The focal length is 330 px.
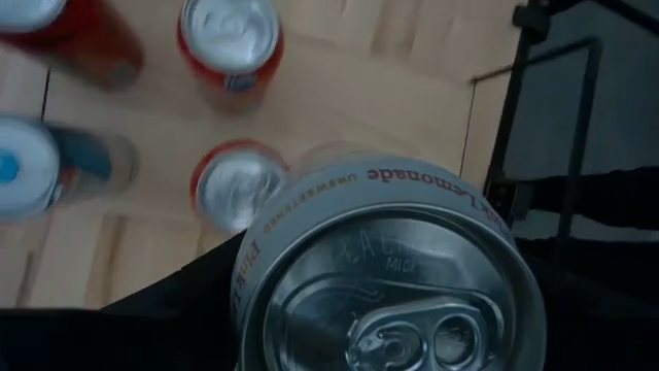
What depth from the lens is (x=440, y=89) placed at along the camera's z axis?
37.1cm

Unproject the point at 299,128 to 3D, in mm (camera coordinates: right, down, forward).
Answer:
(-32, -60, 331)

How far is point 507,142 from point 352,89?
9.46 inches

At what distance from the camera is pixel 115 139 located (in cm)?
26.3

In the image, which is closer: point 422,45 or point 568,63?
point 422,45

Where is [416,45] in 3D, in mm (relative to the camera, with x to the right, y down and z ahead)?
(104, -174, 405)

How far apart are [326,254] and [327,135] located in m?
0.287

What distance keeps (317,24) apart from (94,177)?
27.8 centimetres

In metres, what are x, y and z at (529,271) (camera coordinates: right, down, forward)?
(0.039, 0.016, 0.065)

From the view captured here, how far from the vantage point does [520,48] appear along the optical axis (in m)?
0.444

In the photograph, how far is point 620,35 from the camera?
1.643 metres

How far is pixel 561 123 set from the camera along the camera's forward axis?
143.3 cm

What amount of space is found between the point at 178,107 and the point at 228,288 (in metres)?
0.269

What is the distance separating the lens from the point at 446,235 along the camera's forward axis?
0.061 m

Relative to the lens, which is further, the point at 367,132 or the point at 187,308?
the point at 367,132

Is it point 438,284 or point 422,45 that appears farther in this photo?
point 422,45

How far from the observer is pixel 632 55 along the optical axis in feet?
5.478

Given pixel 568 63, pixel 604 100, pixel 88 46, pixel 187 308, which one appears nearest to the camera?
pixel 187 308

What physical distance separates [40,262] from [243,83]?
0.923 ft

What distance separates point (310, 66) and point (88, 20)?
18.7 cm

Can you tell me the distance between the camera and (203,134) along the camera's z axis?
30.7cm

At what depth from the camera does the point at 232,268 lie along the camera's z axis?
0.078 m

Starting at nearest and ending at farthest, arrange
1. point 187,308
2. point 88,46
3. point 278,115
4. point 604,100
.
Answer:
point 187,308 < point 88,46 < point 278,115 < point 604,100
